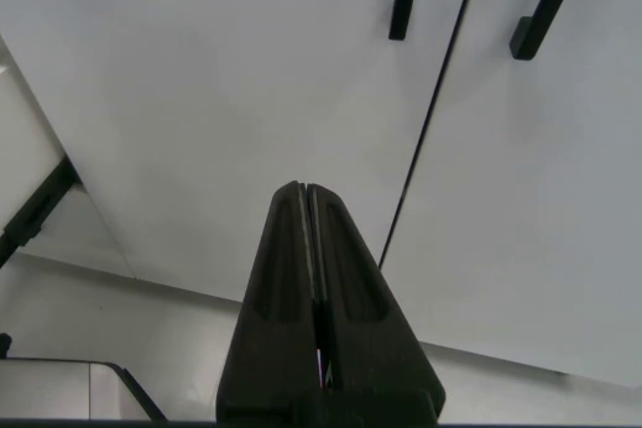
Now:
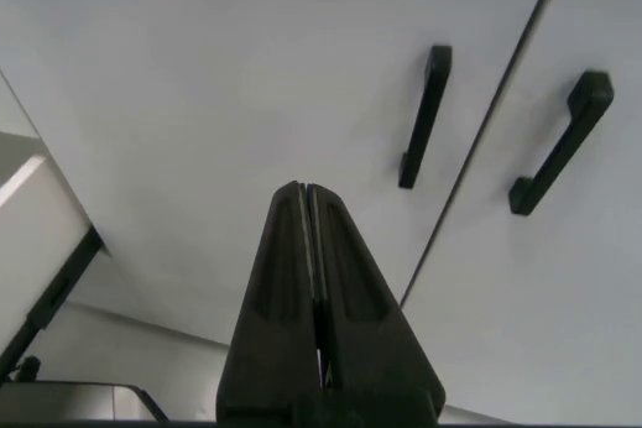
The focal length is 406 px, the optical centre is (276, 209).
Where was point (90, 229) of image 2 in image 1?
[63, 158]
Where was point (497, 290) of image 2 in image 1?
[500, 187]
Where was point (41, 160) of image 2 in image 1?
[3, 69]
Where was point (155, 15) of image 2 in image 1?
out of view
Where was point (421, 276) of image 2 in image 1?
[418, 178]
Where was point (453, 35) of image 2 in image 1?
out of view
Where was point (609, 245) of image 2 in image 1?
[621, 105]
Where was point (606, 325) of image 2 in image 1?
[618, 221]
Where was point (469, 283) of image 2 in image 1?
[470, 182]
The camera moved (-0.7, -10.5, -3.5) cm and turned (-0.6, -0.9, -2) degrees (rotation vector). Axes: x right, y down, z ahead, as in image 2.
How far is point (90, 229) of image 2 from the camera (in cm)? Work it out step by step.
Same point in image 1: (63, 158)
Lens distortion: small
Without the rotation = (63, 158) rotated by (0.6, 0.9, 2) degrees = (73, 147)
Shift in y = 147 − 229 = -82 px
Pixels from centre = 147 − 209 = -62 px
Depth = (focal length × move down − pixels from centre × move ahead) / shift = (406 × (-10.5) − (-62) × (-3.5)) / (-82) = (-4263 − 217) / (-82) = -4480 / (-82) = 54.6 cm
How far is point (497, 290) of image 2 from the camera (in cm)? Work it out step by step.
Same point in image 1: (500, 187)
Lens distortion: small
Without the rotation = (500, 187) rotated by (0.6, 0.9, 2) degrees = (509, 191)
Shift in y = 191 − 290 = -99 px
Pixels from centre = 191 − 209 = -18 px
Depth = (focal length × move down − pixels from centre × move ahead) / shift = (406 × (-10.5) − (-18) × (-3.5)) / (-99) = (-4263 − 63) / (-99) = -4326 / (-99) = 43.7 cm
